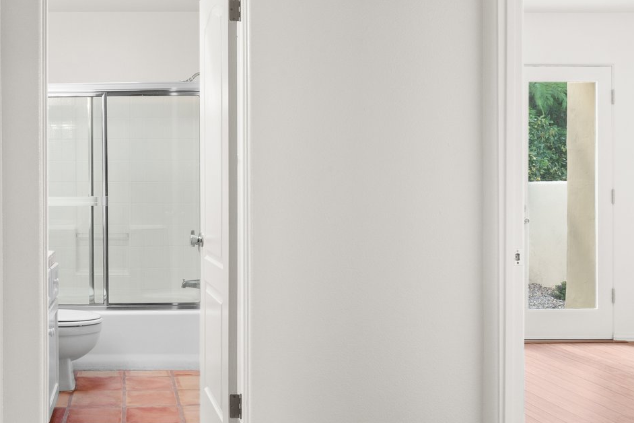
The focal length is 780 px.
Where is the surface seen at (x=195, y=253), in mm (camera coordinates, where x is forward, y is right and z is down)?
(5026, -792, 273)

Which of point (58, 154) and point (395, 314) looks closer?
point (395, 314)

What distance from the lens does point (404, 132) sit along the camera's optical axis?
2.90 meters

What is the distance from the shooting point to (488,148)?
2.93m

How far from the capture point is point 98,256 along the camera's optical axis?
492 cm

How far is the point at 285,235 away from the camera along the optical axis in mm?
2811

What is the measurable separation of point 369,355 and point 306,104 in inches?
36.5

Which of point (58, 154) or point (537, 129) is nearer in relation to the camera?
point (58, 154)

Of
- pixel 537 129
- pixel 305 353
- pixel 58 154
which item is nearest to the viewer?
pixel 305 353

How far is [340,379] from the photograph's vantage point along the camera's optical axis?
287 centimetres

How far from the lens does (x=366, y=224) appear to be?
9.45 ft

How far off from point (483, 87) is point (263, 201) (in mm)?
894

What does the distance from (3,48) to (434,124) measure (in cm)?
156

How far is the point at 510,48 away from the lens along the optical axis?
9.37 ft

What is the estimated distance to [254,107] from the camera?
2.77m

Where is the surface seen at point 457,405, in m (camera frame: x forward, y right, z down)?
(2.98, 0.49, 0.70)

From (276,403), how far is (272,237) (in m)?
0.59

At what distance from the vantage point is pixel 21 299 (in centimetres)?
263

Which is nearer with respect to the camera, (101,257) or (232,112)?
(232,112)

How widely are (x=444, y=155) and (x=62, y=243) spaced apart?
289cm

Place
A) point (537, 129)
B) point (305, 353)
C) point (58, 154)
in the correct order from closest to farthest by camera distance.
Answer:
point (305, 353)
point (58, 154)
point (537, 129)

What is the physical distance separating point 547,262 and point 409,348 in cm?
338

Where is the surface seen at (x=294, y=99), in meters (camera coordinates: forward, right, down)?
(2.80, -0.09, -0.40)
